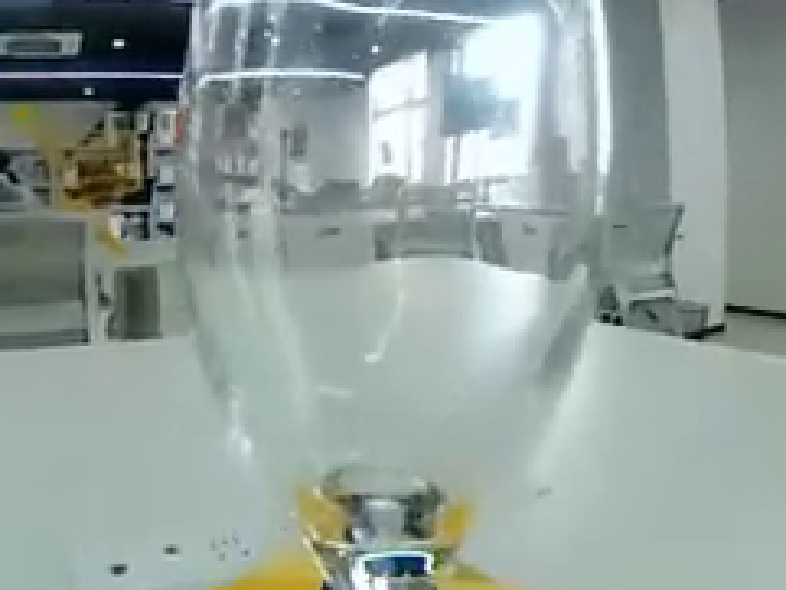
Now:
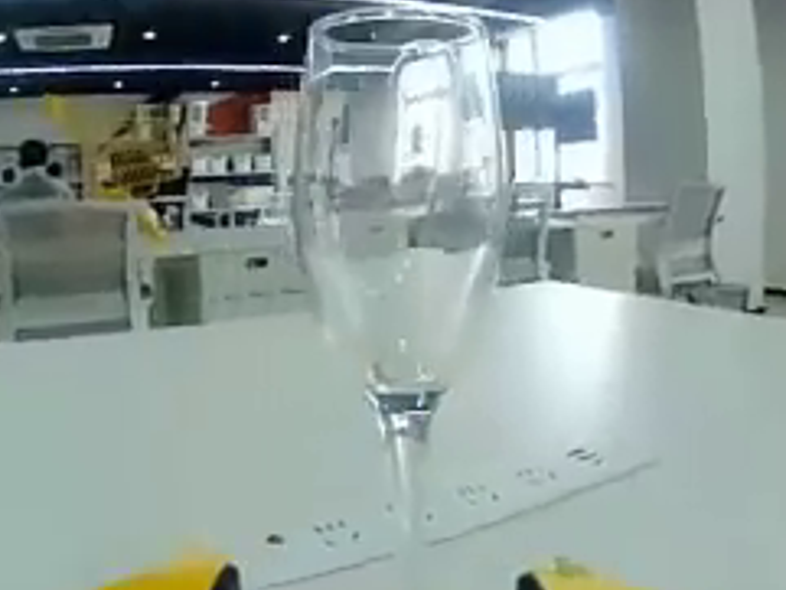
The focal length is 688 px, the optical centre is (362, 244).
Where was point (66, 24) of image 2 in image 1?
[36, 30]
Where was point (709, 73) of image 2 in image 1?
[672, 91]
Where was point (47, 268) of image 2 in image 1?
[7, 277]
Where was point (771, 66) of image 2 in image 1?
[736, 85]
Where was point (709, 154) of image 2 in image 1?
[671, 173]
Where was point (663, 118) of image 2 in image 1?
[625, 136]
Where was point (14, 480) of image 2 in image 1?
out of view
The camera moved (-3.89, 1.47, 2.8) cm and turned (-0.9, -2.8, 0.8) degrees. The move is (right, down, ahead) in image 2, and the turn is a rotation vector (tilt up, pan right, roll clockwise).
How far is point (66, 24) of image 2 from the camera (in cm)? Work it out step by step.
In image 1: (36, 30)
Lens distortion: too large to triangulate
Depth by eye ≈ 493.9 cm
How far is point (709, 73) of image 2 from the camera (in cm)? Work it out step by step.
In image 1: (672, 91)
Lens distortion: too large to triangulate
Depth by eye ≈ 393.7 cm
